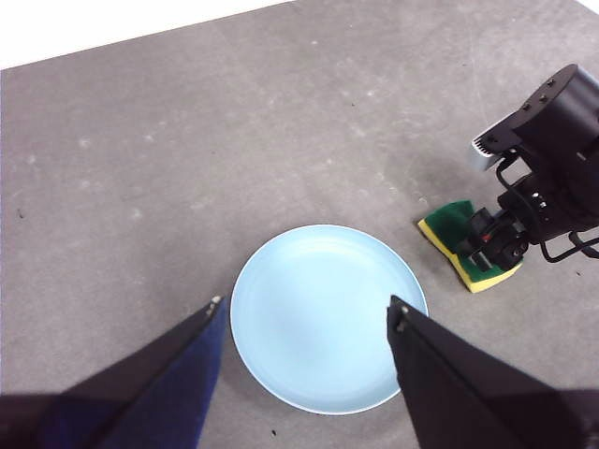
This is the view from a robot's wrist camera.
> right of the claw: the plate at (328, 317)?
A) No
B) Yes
B)
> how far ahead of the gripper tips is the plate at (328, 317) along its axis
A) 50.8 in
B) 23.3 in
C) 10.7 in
C)
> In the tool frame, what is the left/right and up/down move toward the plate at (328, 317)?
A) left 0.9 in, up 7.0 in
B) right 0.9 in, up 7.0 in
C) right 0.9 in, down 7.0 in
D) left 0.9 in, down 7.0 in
C)
